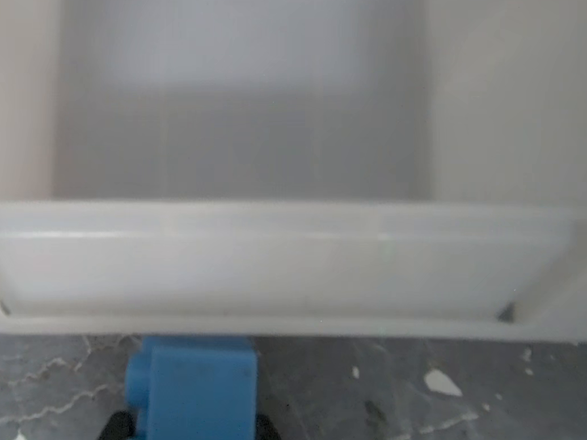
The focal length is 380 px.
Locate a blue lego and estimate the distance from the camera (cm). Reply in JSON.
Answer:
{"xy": [195, 432], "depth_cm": 6.5}

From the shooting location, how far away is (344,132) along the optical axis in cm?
10.4

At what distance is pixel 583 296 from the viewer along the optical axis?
7.5 cm

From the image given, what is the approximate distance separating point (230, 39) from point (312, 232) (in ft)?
0.211

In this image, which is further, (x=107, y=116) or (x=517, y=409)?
(x=517, y=409)

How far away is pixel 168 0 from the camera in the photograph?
9.5 cm

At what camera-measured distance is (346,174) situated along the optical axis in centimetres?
10.4

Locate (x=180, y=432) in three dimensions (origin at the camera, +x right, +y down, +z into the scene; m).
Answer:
(-0.020, 0.035, 0.065)

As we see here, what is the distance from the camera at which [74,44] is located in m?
0.088

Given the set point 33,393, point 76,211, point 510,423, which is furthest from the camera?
point 510,423

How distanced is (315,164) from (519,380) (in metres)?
0.072

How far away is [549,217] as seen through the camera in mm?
67

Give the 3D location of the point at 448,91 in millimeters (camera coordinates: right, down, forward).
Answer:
(35, -29, 104)

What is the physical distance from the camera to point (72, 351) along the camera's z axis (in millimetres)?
89

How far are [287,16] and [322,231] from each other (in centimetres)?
6.9

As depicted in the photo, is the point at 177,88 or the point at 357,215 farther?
the point at 177,88

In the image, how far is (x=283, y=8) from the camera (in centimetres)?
10.3
